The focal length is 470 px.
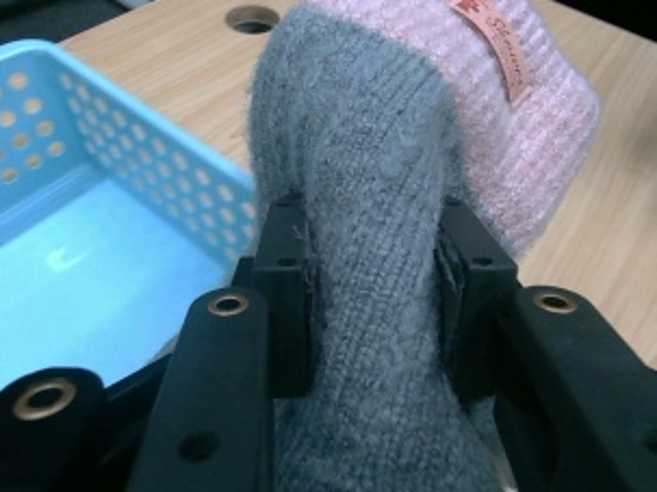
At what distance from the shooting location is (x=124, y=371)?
23.5cm

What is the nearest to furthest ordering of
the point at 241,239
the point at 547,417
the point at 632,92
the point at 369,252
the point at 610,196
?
the point at 547,417, the point at 369,252, the point at 241,239, the point at 610,196, the point at 632,92

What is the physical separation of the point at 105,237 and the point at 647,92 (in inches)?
17.82

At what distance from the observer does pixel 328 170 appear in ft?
0.299

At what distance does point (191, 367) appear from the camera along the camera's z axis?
62 mm

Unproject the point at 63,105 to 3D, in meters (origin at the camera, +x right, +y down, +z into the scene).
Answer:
(-0.154, -0.082, 0.273)

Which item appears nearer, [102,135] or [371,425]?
[371,425]

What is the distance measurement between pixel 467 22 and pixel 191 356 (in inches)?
3.47

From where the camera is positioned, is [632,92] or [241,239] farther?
[632,92]

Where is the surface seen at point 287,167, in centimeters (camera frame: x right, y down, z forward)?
(-1.0, -1.8, 11.1)

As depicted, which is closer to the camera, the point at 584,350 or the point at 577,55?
the point at 584,350

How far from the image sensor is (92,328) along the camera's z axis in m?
0.247

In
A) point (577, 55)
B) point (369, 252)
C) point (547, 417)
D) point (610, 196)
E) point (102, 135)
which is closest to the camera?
point (547, 417)

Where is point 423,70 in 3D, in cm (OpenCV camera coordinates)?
(1.9, -3.5, 9.3)

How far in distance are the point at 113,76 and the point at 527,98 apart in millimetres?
348

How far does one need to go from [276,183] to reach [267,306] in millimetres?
49

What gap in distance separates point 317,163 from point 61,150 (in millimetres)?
255

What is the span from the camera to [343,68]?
9.5 cm

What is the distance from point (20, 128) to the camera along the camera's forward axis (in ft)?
0.862

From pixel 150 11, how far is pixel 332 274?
17.19 inches

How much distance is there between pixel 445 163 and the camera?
0.100 m

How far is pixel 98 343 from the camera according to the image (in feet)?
0.796

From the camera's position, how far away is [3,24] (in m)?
1.573
